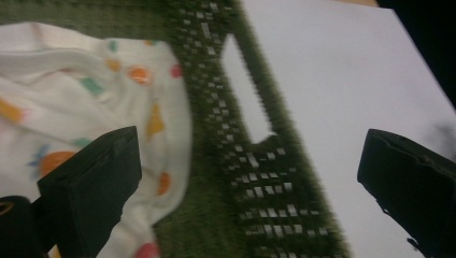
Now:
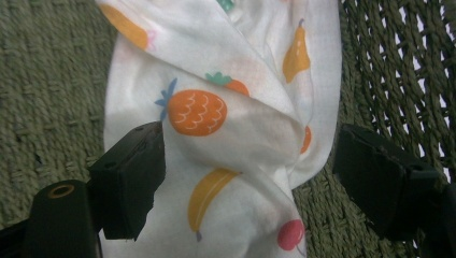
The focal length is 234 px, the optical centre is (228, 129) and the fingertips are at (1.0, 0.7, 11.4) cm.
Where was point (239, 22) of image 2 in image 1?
[107, 100]
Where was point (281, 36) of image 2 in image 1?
[143, 109]
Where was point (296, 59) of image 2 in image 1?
[152, 125]
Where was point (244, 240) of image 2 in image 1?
out of view
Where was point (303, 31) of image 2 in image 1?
[158, 106]
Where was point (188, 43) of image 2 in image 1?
[59, 117]
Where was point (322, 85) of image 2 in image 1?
[175, 142]
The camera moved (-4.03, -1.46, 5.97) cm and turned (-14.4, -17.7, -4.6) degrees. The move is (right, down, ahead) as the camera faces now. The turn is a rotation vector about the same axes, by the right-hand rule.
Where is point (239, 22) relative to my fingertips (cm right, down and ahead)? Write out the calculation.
Same point in image 1: (107, 100)
Lens distortion: small
Corrected for the turn = (107, 100) rotated by (14.4, 17.7, 4.6) degrees = (188, 36)
Disparity in x = 188 - 239 = -51 px
Pixels from centre = 188 - 228 = -40 px
Depth = (focal length · move right - pixels from centre · move ahead) / disparity = (234 · (-4.03) - (-40) · 5.97) / (-51) = (-943.02 - (-238.8)) / (-51) = -704.22 / (-51) = 13.8 cm
Right of the camera = (x - centre x) · depth / focal length = (239 - 228) · 13.8 / 234 = 0.6 cm
Down from the camera = (y - centre y) · depth / focal length = (22 - 129) · 13.8 / 234 = -6.3 cm
From the fingertips = (right, down, depth) - fingertips = (0.6, -6.3, 13.8) - (1.0, 0.7, 11.4) = (-0.4, -7.0, 2.4) cm
Between the fingers? no
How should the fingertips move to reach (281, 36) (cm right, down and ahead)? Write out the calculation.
Same point in image 1: (143, 109)
Lens distortion: small
Corrected for the turn = (143, 109) rotated by (14.4, 17.7, 4.6) degrees = (221, 46)
Disparity in x = 221 - 281 = -60 px
Pixels from centre = 221 - 228 = -7 px
Depth = (focal length · move right - pixels from centre · move ahead) / disparity = (234 · (-4.03) - (-7) · 5.97) / (-60) = (-943.02 - (-41.79)) / (-60) = -901.23 / (-60) = 15.0 cm
Right of the camera = (x - centre x) · depth / focal length = (281 - 228) · 15.0 / 234 = 3.4 cm
Down from the camera = (y - centre y) · depth / focal length = (36 - 129) · 15.0 / 234 = -6.0 cm
From the fingertips = (right, down, depth) - fingertips = (3.4, -6.0, 15.0) - (1.0, 0.7, 11.4) = (2.4, -6.7, 3.6) cm
Between the fingers? no
